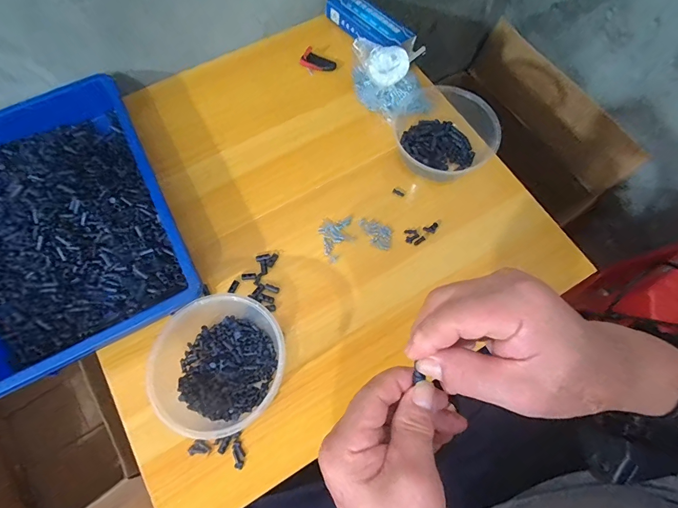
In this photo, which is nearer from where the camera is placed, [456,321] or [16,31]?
[456,321]

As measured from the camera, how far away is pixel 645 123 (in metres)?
0.727

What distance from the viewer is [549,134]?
0.888m

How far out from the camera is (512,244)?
0.520m

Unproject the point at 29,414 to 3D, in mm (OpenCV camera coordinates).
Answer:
(-721, 373, 884)

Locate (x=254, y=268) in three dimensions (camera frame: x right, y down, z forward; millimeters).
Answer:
(-111, 18, 496)

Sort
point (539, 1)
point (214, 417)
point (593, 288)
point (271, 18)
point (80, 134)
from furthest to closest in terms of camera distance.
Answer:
1. point (593, 288)
2. point (539, 1)
3. point (271, 18)
4. point (80, 134)
5. point (214, 417)

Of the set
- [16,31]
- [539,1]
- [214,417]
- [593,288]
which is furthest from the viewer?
[593,288]

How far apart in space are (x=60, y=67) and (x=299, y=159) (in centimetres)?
34.9

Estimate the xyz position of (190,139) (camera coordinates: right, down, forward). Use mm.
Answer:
(-221, -171, 564)

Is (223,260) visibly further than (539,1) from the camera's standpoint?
No

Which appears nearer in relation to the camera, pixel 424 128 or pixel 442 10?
pixel 424 128

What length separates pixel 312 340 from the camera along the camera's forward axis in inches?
18.38

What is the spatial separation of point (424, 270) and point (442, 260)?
0.030 m

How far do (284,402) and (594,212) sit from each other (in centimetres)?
85.6

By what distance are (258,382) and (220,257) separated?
0.568 feet

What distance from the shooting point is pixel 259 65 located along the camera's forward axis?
0.602 metres

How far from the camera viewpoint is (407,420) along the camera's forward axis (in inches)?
9.13

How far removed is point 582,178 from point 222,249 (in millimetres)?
830

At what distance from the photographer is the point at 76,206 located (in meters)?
0.469

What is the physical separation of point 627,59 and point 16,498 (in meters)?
1.458

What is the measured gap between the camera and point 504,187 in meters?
0.538

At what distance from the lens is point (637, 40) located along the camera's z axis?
2.107ft
